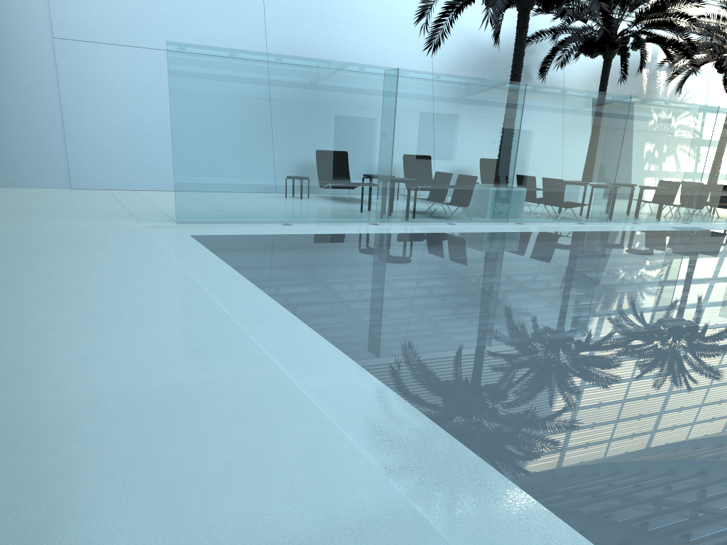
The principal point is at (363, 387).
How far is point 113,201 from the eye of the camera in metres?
12.7

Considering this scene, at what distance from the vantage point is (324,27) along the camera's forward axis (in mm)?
16570

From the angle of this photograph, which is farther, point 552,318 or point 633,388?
point 552,318

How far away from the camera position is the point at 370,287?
671cm

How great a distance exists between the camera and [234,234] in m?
9.67

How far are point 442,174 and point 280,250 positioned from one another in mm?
4838

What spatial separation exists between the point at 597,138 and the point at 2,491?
45.2 feet

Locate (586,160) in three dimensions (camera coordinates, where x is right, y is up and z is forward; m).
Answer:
(4.79, 4.88, 13.32)

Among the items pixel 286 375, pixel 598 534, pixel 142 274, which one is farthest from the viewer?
pixel 142 274

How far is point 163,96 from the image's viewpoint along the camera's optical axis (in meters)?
15.1

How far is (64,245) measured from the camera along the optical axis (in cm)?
775

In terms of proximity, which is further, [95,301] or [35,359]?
[95,301]

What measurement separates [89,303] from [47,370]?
5.44ft

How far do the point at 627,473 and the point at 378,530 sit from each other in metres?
1.42

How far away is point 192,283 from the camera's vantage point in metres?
6.21

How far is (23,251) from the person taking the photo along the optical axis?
23.8 ft

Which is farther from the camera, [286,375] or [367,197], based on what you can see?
[367,197]

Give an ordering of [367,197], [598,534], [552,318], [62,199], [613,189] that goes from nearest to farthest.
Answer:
[598,534], [552,318], [367,197], [62,199], [613,189]

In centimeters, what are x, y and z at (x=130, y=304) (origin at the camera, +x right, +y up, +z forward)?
(-202, 72, 535)

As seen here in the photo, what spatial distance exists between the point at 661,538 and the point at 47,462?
8.79 ft

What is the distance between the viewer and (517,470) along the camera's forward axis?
3043 mm

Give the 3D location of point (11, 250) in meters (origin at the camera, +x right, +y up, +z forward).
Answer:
(-4.12, 1.60, 7.26)

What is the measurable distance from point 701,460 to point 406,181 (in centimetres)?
949
